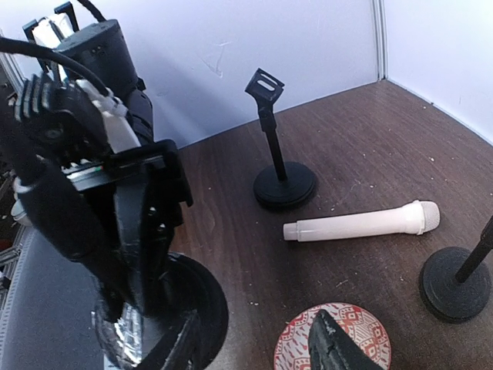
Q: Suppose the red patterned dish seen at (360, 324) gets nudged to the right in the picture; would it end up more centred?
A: No.
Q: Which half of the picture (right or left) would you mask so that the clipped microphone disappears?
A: Right.
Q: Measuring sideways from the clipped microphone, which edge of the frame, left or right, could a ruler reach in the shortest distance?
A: Right.
